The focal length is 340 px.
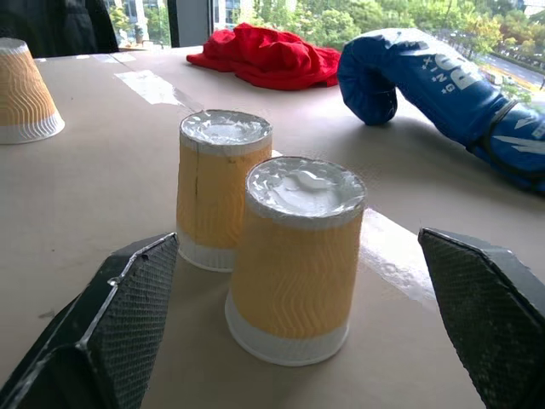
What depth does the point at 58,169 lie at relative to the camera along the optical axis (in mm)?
304

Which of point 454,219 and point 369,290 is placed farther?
point 454,219

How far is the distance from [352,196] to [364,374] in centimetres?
9.0

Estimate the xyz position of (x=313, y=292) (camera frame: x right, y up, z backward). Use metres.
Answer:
(0.021, -0.039, -0.150)

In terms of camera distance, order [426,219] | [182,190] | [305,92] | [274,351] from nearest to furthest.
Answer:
[274,351], [182,190], [426,219], [305,92]

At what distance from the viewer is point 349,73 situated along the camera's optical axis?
41.6cm

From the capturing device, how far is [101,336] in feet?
0.20

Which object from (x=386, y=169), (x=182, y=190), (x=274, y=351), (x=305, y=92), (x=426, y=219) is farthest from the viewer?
(x=305, y=92)

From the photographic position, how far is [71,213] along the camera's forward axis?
0.830 feet

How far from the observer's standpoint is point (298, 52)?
49.8cm

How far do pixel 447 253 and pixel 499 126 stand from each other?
1.023 feet

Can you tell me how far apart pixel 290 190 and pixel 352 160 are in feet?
0.73

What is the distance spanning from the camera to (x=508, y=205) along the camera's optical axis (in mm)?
305

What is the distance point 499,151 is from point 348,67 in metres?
0.19

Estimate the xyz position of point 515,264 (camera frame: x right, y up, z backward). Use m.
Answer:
(0.053, -0.013, -0.071)

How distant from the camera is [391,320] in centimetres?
19.1

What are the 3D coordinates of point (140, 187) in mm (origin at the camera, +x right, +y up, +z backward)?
(-107, 14, -287)

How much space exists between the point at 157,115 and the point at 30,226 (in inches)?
8.88

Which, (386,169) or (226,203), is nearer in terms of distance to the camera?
(226,203)

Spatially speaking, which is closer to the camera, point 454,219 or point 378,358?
point 378,358

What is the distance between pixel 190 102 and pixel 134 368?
441 millimetres

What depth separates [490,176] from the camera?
35.0 centimetres

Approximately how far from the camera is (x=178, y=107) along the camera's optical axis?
449 millimetres
